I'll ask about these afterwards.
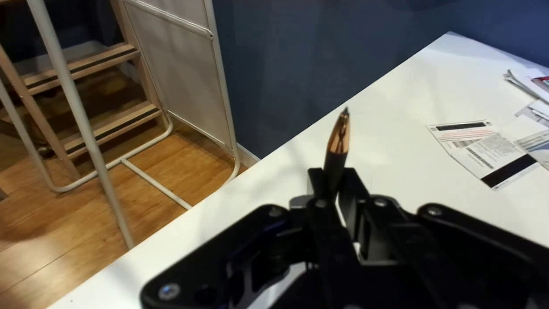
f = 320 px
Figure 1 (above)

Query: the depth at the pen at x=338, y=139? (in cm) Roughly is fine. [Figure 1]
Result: 15 cm.
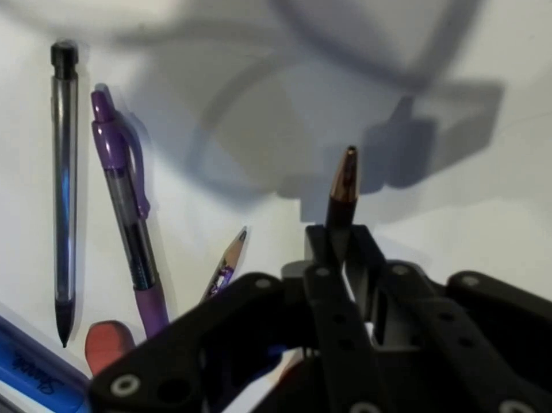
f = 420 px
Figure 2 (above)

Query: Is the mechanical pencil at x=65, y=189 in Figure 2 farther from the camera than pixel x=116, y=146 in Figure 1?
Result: Nope.
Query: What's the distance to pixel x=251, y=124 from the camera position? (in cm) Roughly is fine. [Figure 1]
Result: 120 cm.
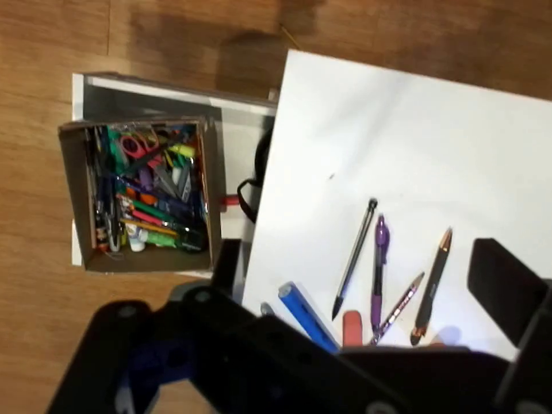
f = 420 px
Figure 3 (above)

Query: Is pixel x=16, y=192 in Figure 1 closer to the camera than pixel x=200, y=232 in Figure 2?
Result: Nope.
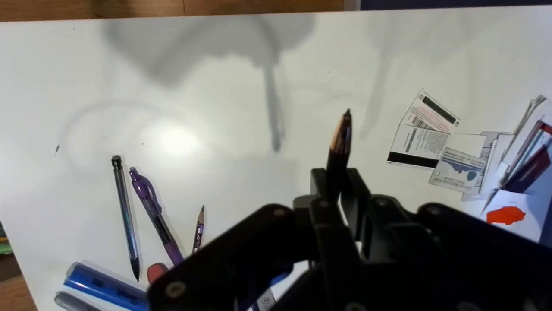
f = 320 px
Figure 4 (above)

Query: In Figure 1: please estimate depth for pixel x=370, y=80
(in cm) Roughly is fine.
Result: 75 cm.
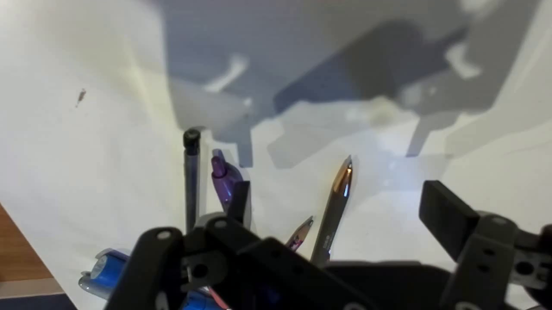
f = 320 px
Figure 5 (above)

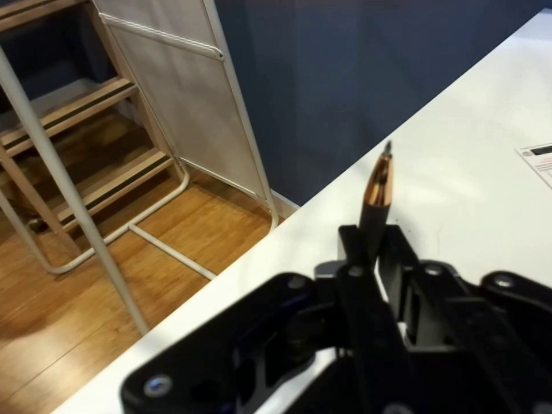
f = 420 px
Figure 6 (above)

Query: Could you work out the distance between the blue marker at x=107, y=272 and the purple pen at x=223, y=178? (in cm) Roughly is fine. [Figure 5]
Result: 12 cm.
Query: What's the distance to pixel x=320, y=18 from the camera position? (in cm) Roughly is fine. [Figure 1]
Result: 75 cm.
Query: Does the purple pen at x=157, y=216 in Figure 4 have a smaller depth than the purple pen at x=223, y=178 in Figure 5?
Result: Nope.
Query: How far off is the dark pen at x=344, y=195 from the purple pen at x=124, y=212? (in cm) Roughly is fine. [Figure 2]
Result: 9 cm.
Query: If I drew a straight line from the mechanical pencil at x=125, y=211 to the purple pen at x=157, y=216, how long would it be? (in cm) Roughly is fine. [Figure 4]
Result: 3 cm.
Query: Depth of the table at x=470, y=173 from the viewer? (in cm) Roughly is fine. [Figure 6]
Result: 31 cm.
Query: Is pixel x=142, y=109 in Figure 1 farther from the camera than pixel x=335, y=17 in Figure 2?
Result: Yep.
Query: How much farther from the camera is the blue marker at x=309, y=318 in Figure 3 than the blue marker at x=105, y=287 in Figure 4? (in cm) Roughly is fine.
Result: 12 cm.
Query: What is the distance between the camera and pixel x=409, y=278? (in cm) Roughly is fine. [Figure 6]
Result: 13 cm.
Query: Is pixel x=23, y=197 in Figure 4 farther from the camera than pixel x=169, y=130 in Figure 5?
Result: Yep.
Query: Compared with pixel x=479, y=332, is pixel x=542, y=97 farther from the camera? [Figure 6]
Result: Yep.
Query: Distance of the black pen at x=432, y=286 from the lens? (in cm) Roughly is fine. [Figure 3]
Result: 45 cm.
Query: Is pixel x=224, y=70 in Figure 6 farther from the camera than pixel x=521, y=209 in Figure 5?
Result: Yep.
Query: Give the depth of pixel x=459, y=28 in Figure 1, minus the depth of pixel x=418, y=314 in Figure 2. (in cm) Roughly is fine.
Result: 47 cm.
